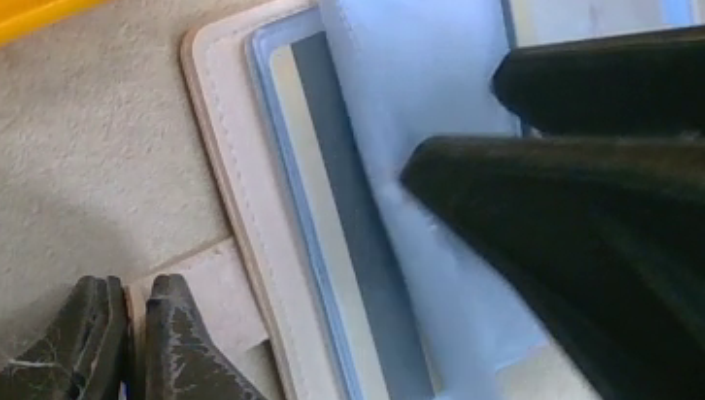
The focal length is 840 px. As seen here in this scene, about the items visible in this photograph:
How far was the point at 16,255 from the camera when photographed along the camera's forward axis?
137 mm

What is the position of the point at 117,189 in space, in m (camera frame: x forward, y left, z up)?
(0.148, 0.043, 0.002)

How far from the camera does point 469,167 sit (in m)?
0.15

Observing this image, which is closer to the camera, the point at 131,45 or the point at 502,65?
the point at 131,45

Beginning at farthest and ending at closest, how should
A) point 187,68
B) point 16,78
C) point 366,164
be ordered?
1. point 366,164
2. point 187,68
3. point 16,78

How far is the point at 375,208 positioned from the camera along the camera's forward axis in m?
0.18

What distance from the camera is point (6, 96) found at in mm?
132

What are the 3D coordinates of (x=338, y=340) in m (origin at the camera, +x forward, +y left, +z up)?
(0.181, 0.004, -0.030)

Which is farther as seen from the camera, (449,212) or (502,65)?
(502,65)

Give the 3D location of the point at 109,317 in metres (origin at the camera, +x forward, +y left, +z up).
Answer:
(0.114, 0.034, -0.017)

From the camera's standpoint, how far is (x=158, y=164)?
0.15 m

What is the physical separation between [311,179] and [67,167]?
0.05 metres

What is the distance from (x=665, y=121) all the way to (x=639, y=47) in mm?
16

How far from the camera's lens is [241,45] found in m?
0.16

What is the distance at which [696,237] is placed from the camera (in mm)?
136

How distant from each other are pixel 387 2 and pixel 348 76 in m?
0.02

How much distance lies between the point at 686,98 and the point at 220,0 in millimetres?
88

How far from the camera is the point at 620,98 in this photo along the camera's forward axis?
175 millimetres

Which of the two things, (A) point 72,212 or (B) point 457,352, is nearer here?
(A) point 72,212

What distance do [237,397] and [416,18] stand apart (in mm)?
112

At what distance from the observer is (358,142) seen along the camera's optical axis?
0.18 meters

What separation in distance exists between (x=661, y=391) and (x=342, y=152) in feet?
0.23

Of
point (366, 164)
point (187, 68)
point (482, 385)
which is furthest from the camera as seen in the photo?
point (482, 385)
